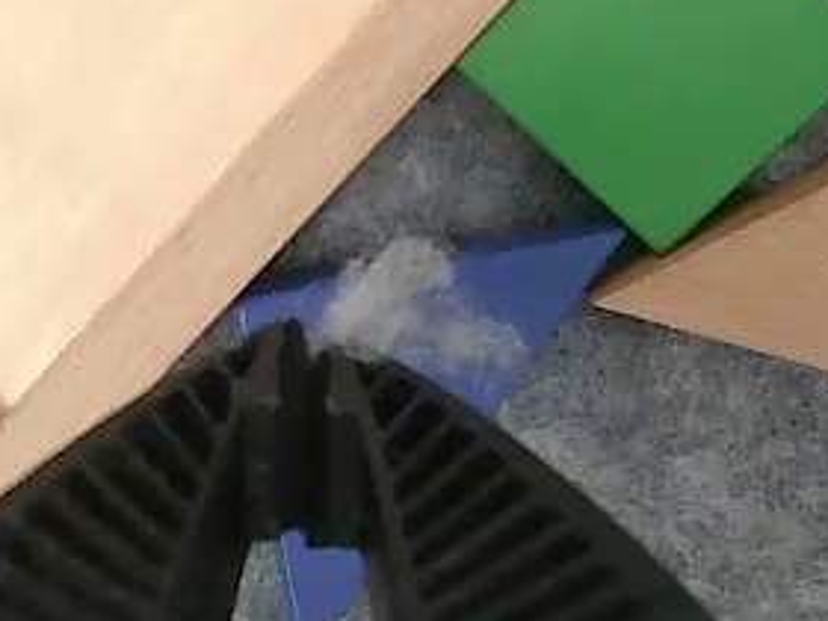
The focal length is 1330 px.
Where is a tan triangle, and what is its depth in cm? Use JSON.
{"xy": [793, 276], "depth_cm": 16.3}
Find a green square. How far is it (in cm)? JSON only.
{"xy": [675, 39], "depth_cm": 15.9}
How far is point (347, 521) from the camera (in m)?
0.119
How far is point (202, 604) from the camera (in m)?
0.104
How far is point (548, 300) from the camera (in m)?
0.162
